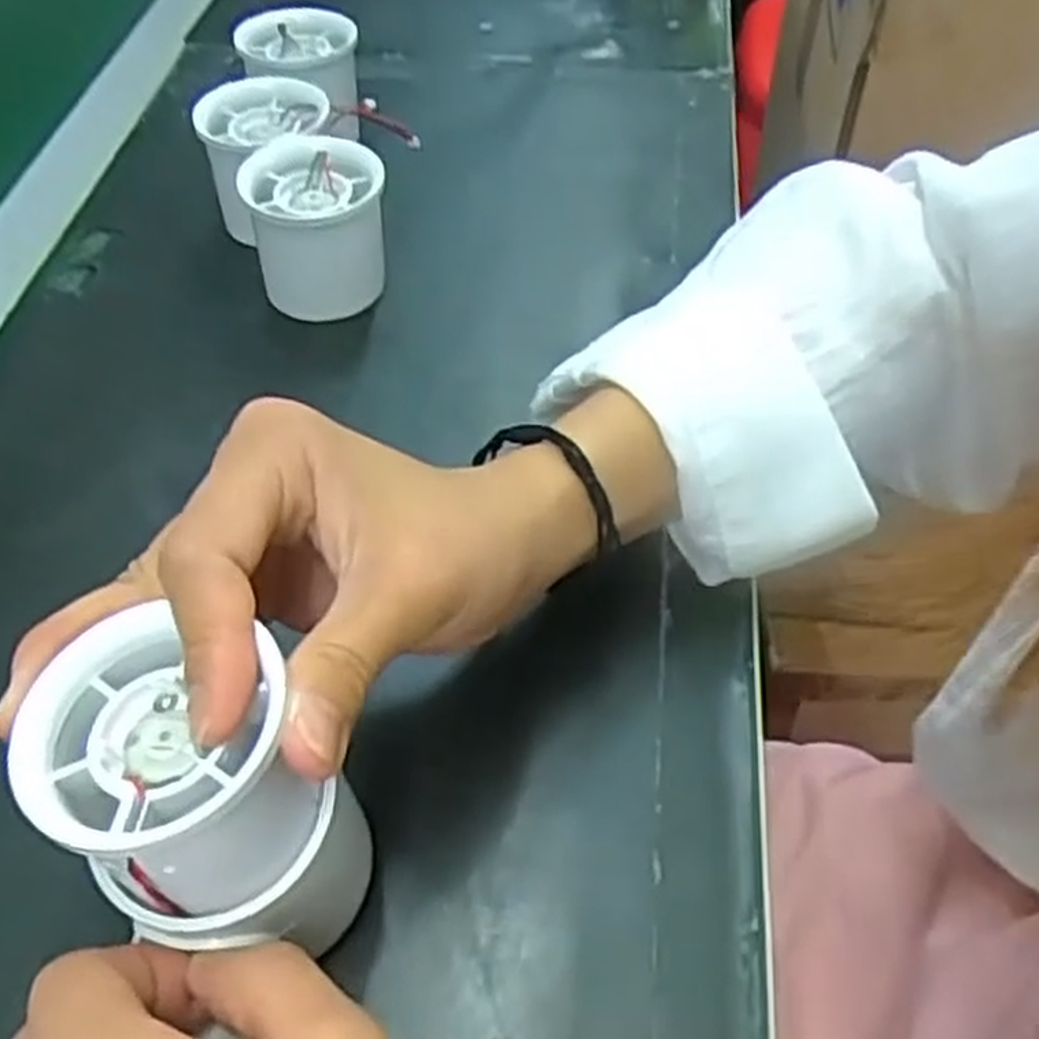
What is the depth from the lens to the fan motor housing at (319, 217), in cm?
43.6
